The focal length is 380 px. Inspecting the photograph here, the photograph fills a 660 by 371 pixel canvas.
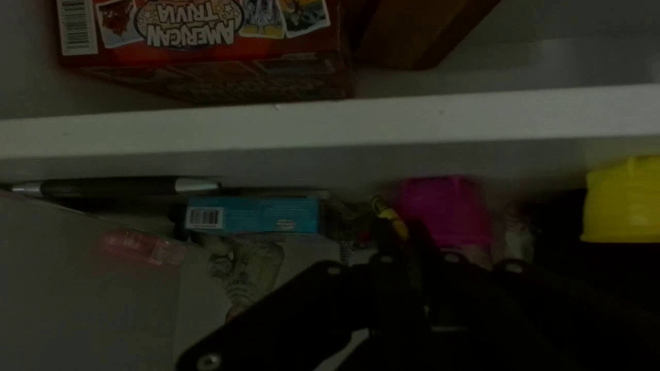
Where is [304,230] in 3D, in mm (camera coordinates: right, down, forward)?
(-17, 25, 229)

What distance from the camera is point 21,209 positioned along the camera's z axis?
32.8 cm

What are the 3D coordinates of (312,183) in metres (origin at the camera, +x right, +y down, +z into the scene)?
(-0.012, -0.003, 0.225)

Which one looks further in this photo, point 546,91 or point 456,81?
point 456,81

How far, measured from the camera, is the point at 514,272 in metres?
0.116

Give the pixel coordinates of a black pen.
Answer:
[114, 186]

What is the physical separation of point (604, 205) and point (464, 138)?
0.074 meters

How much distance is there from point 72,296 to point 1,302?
0.074 metres

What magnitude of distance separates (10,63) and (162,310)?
357mm

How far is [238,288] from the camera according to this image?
1.208 ft

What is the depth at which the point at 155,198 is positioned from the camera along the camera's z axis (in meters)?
0.262

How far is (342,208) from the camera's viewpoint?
281mm

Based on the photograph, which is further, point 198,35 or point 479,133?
point 198,35

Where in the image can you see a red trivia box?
(206, 47)

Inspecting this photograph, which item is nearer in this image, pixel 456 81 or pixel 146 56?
pixel 146 56

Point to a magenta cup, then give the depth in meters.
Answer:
(446, 208), 0.198 meters

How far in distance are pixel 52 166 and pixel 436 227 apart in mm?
206

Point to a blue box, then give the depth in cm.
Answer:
(252, 214), 23.5 cm

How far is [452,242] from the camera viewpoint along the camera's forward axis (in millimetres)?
193

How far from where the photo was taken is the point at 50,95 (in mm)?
354

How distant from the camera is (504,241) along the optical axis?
306 millimetres
